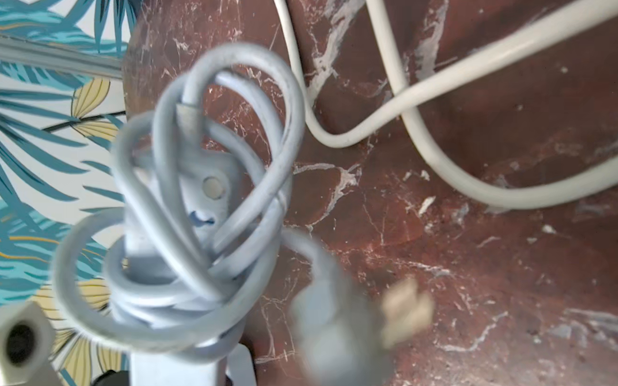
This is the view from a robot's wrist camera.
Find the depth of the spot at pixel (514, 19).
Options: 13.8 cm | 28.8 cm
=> 13.8 cm
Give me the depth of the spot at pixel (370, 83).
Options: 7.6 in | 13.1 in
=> 7.6 in
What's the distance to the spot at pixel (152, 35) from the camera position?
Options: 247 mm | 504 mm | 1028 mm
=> 504 mm
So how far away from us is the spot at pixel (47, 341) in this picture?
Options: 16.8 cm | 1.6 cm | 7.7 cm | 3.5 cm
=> 16.8 cm
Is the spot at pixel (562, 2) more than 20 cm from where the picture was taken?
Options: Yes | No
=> No
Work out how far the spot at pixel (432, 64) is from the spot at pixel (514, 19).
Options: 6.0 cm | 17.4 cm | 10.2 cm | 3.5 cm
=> 3.5 cm
